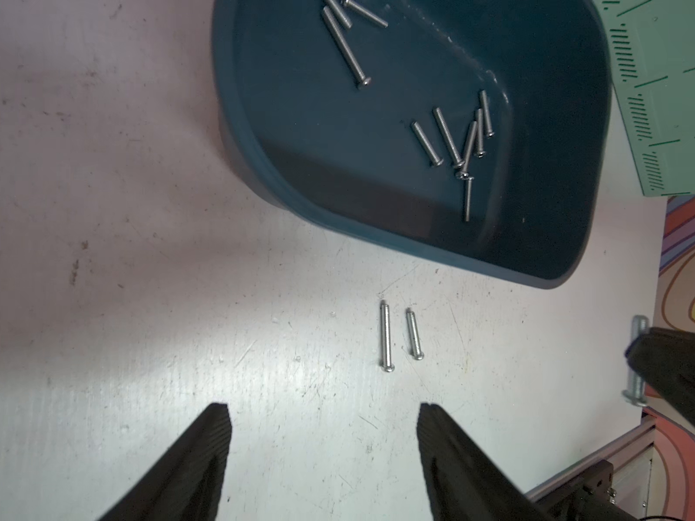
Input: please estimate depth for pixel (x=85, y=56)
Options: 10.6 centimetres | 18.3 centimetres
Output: 10.6 centimetres
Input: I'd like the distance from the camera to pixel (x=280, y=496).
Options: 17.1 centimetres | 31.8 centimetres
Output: 17.1 centimetres
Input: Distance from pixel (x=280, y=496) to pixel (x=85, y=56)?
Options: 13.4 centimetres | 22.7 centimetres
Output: 22.7 centimetres
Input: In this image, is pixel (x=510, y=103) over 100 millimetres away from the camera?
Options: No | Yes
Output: Yes
